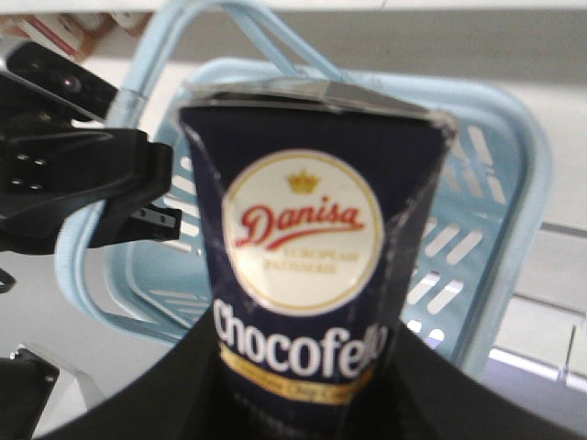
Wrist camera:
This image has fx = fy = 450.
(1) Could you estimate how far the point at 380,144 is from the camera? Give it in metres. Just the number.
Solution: 0.066
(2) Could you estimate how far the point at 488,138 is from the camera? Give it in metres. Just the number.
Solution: 0.253
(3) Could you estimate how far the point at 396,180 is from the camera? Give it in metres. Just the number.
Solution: 0.067
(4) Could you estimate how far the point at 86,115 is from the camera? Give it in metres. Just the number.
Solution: 0.253
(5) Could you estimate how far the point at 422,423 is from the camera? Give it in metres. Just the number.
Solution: 0.061
